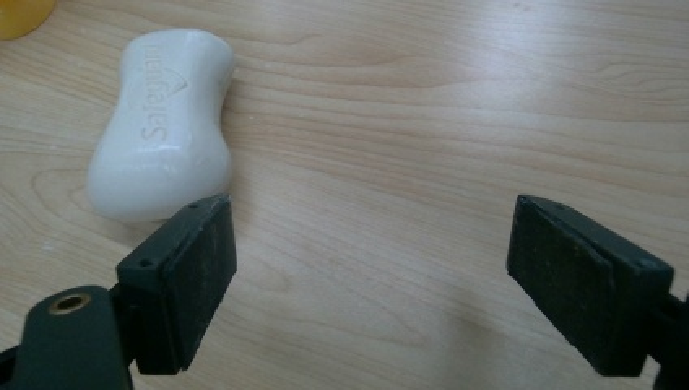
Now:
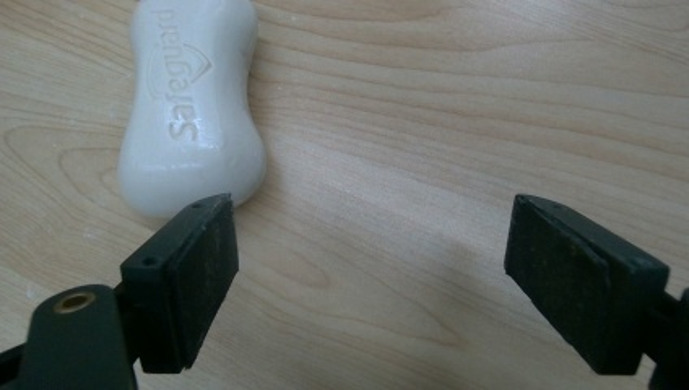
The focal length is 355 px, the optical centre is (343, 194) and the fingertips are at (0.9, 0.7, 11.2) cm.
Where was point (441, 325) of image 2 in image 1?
[404, 326]
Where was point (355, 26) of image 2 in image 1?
[321, 70]
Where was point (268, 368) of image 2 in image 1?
[219, 377]
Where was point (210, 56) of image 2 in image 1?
[188, 78]
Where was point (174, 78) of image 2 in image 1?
[152, 94]
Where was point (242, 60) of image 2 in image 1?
[218, 87]
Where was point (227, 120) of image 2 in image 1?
[196, 127]
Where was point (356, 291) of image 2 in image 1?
[317, 294]
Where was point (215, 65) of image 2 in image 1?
[191, 85]
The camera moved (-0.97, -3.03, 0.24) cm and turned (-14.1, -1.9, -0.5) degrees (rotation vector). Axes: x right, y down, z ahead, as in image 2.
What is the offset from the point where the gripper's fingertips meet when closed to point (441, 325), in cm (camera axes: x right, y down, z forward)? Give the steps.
In image 1: (404, 326)
Lens distortion: small
Without the rotation = (404, 326) rotated by (14.1, 1.9, 0.5) degrees = (412, 234)
Parallax in y = 234 - 325 = -91 px
Pixels from centre = 234 - 194 = 40 px
Depth = (focal length * move down - pixels from centre * move ahead) / parallax = (355 * (-3.03) - 40 * 0.24) / (-91) = (-1075.65 - 9.6) / (-91) = -1085.25 / (-91) = 11.9 cm
Right of the camera = (x - centre x) * depth / focal length = (441 - 343) * 11.9 / 355 = 3.3 cm
Down from the camera = (y - centre y) * depth / focal length = (325 - 194) * 11.9 / 355 = 4.4 cm
Offset = (right, down, depth) - fingertips = (3.3, 4.4, 11.9) - (0.9, 0.7, 11.2) = (2.4, 3.7, 0.7) cm
If I closed now, would that point be between the fingertips? no
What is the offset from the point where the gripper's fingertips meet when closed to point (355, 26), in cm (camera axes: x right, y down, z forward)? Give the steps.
In image 1: (321, 70)
Lens distortion: small
Without the rotation = (321, 70) rotated by (14.1, 1.9, 0.5) degrees = (332, -40)
Parallax in y = -40 - 26 = -66 px
Pixels from centre = -40 - 194 = -234 px
Depth = (focal length * move down - pixels from centre * move ahead) / parallax = (355 * (-3.03) - (-234) * 0.24) / (-66) = (-1075.65 - (-56.16)) / (-66) = -1019.49 / (-66) = 15.4 cm
Right of the camera = (x - centre x) * depth / focal length = (355 - 343) * 15.4 / 355 = 0.5 cm
Down from the camera = (y - centre y) * depth / focal length = (26 - 194) * 15.4 / 355 = -7.3 cm
Offset = (right, down, depth) - fingertips = (0.5, -7.3, 15.4) - (0.9, 0.7, 11.2) = (-0.4, -8.0, 4.2) cm
If I closed now, would that point be between the fingertips? no
